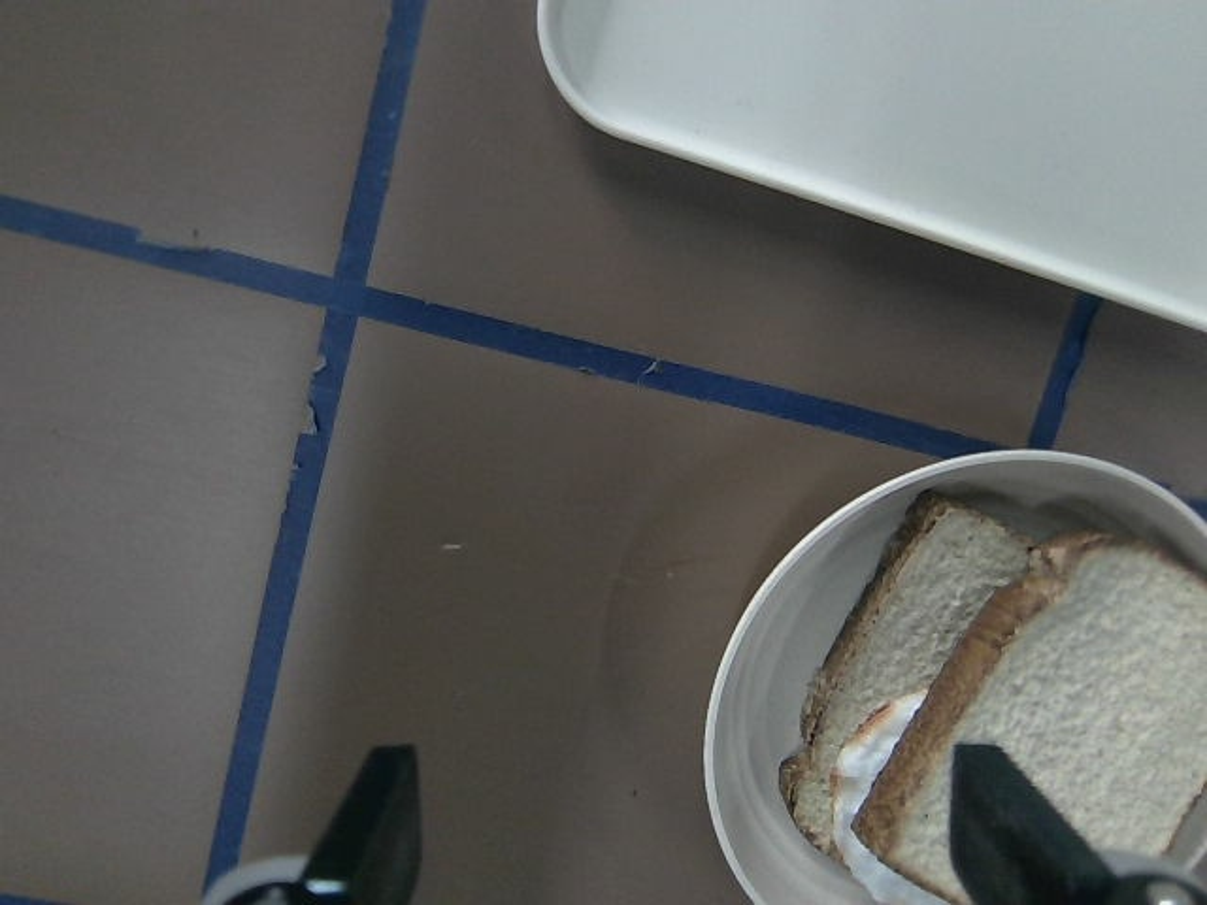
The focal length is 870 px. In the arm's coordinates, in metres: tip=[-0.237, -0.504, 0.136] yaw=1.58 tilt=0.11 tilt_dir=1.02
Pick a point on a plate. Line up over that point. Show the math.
Plate: pixel (751, 704)
Where the gripper would land: (609, 554)
Error right in the picture ≈ 0.048 m
Error up in the picture ≈ -0.053 m
Picture right, in the arm's axes = (cos(yaw), sin(yaw)) = (cos(1.58), sin(1.58)) = (-0.009, 1.000)
Picture up, in the arm's axes = (-sin(yaw), cos(yaw)) = (-1.000, -0.009)
Move = error right × picture right + error up × picture up = 0.048 × (-0.009, 1.000) + (-0.053) × (-1.000, -0.009) = (0.053, 0.048) m
Goal = tip + move = (-0.237, -0.504) + (0.053, 0.048) = (-0.184, -0.456) m
Length of the move = √(0.053² + 0.048²) = 0.072 m
Lined up before the move (within 0.02 m)? 0.072 ≥ 0.02, so no
